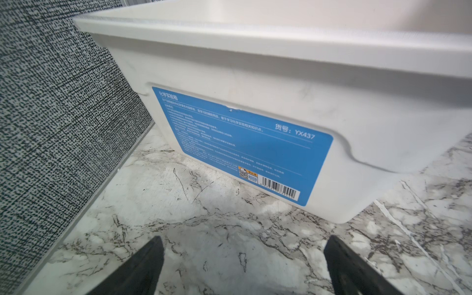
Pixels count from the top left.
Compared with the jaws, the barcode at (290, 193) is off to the right.
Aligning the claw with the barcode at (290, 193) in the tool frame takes 2.1 in to the right and 1.1 in down.
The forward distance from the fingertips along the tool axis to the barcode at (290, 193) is 3.0 in.
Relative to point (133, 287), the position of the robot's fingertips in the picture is higher.
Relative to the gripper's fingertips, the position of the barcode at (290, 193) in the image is higher.
